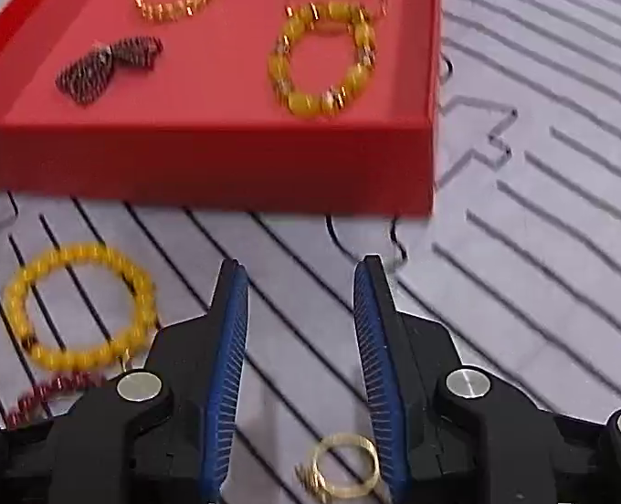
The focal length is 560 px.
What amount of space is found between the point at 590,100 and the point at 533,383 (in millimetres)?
130

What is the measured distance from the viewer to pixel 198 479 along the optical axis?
71 mm

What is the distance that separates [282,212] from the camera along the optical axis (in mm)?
215

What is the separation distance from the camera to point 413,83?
0.793 feet

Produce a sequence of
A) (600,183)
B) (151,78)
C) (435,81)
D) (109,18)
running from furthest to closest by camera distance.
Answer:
(109,18) > (151,78) > (600,183) > (435,81)

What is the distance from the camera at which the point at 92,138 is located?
195 mm

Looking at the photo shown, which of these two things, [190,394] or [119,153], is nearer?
[190,394]

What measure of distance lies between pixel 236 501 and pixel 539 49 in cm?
23.0

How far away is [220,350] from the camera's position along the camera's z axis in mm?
96

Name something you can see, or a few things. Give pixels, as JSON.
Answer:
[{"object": "red bead strand", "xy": [47, 392]}, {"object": "gold ring", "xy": [342, 466]}]

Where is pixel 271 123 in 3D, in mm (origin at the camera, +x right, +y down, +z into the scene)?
(-12, -40, 173)

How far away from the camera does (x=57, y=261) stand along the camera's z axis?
0.225 m

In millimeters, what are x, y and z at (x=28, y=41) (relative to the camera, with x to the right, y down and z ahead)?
(-169, -119, 290)

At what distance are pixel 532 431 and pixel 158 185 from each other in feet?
0.581

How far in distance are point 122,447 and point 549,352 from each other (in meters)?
0.143

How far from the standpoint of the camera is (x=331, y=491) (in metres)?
0.162

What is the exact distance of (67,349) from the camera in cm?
20.3

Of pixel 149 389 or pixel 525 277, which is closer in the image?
pixel 149 389
